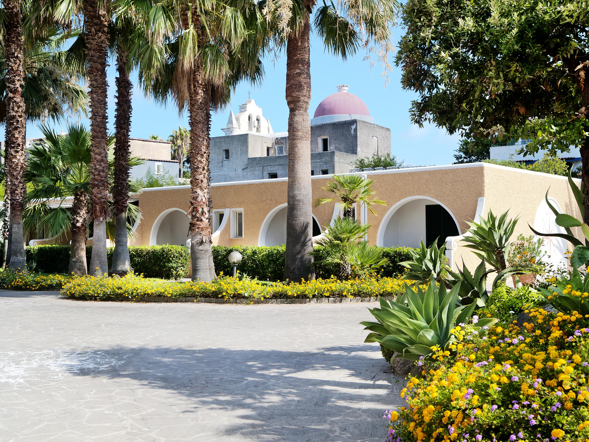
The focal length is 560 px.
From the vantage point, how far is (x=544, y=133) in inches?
257

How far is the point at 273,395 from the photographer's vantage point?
19.4 feet

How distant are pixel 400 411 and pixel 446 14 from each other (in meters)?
4.31

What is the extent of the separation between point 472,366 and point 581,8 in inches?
140

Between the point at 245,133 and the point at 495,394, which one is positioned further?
the point at 245,133

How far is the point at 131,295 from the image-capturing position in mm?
14782

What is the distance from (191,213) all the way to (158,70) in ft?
13.3

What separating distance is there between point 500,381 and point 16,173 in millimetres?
18403

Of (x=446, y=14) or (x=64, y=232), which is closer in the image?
(x=446, y=14)

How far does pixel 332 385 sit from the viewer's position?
622 cm

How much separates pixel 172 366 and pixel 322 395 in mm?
2390

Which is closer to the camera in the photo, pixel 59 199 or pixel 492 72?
pixel 492 72

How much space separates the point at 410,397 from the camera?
14.5 feet

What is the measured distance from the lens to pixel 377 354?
7.78 m

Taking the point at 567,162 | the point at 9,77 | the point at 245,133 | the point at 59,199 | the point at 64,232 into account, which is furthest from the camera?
the point at 245,133

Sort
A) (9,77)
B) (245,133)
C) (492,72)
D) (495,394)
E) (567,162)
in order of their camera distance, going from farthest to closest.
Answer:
1. (245,133)
2. (567,162)
3. (9,77)
4. (492,72)
5. (495,394)

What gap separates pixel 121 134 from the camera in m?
18.0

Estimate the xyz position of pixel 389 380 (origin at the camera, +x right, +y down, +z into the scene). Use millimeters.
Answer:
(1088, 1829, 6398)

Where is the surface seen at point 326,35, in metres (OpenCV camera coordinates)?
(0.91, -5.29, 15.88)

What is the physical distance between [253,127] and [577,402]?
59569 millimetres

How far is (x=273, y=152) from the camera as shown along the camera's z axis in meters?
51.3

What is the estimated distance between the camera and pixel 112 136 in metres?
19.6

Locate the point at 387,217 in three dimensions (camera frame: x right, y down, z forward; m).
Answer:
(3.11, -0.11, 18.65)
